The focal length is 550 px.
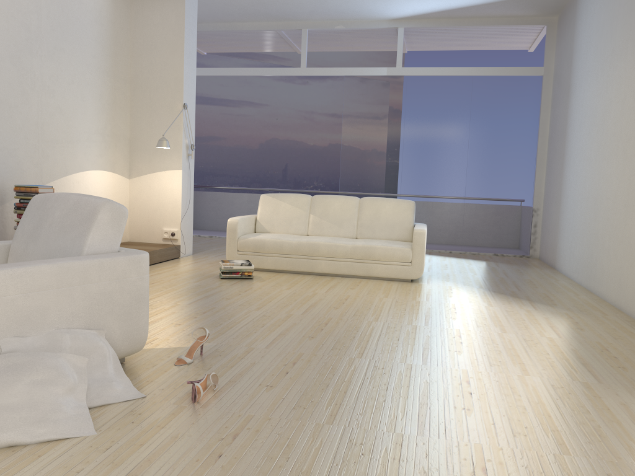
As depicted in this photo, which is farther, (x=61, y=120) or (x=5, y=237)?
(x=61, y=120)

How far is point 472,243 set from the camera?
861 cm

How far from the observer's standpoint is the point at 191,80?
22.5 ft

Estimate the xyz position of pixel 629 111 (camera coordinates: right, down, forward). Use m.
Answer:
(2.72, -1.10, 4.79)

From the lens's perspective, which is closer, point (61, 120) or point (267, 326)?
point (267, 326)

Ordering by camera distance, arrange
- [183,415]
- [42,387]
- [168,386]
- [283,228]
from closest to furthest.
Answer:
[42,387] → [183,415] → [168,386] → [283,228]

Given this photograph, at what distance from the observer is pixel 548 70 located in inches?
321

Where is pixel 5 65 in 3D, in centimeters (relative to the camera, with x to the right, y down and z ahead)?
(-273, -151, 481)

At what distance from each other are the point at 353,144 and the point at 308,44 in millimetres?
2343

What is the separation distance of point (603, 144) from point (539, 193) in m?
2.89

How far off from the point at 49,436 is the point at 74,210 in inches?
46.3

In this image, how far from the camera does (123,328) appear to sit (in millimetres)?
2662

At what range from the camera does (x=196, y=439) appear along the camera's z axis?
2020mm

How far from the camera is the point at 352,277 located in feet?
19.2

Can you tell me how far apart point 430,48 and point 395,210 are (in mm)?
4816

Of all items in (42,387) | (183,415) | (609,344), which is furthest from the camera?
(609,344)

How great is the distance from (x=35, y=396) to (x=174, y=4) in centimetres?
571

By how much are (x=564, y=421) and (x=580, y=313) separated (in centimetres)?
244

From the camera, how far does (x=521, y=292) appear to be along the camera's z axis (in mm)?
5403

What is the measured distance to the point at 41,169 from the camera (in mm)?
5329

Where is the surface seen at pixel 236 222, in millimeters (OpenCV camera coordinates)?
(-890, -167, 6046)

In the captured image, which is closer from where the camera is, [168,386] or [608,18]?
[168,386]

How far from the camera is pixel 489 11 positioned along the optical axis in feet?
26.1
